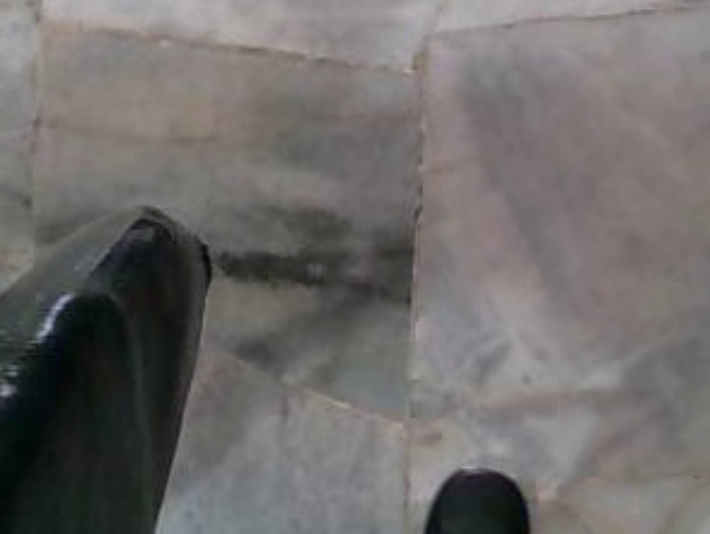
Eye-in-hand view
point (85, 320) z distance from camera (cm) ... 7
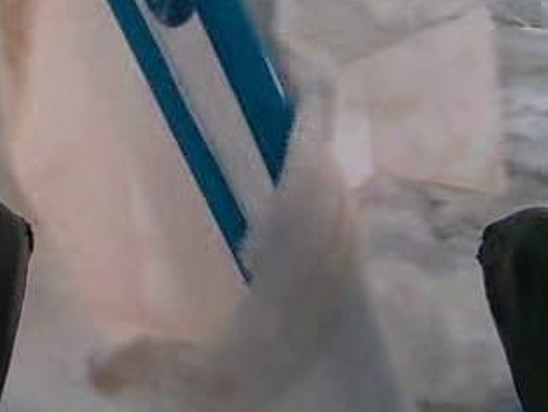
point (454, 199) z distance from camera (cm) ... 98
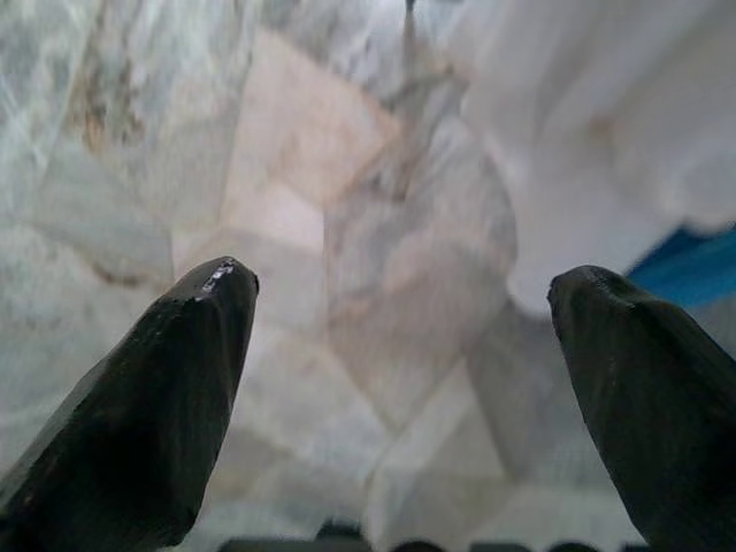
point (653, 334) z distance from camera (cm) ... 7
